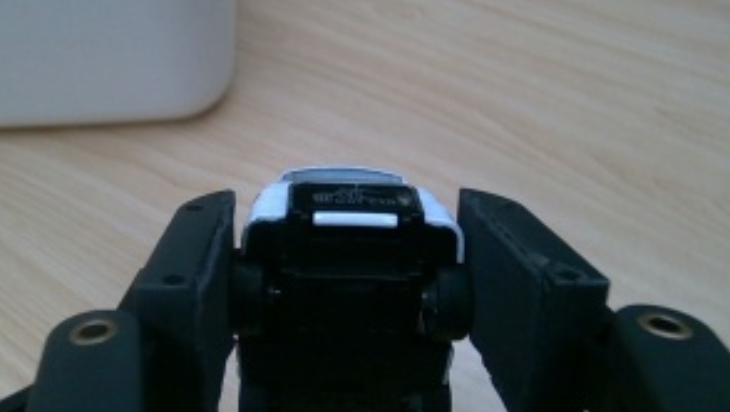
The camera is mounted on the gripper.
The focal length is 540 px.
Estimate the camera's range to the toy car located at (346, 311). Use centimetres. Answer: Depth: 9.4 cm.
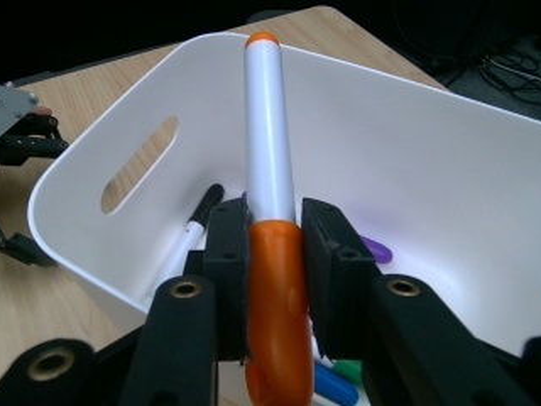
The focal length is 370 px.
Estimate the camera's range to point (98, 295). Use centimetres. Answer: Depth: 14.7 cm.
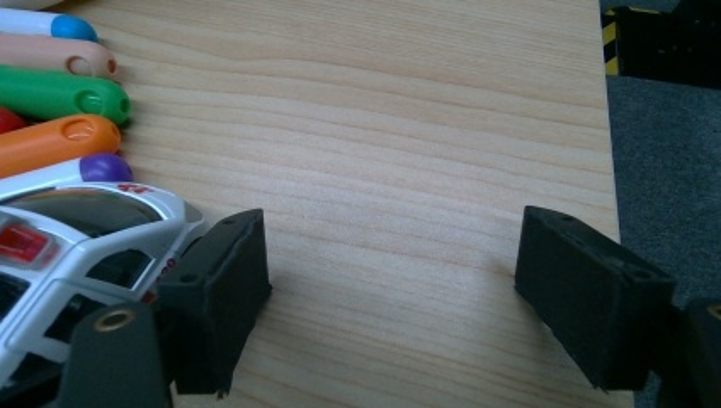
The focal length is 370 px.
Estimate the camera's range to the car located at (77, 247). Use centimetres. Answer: Depth: 7.2 cm.
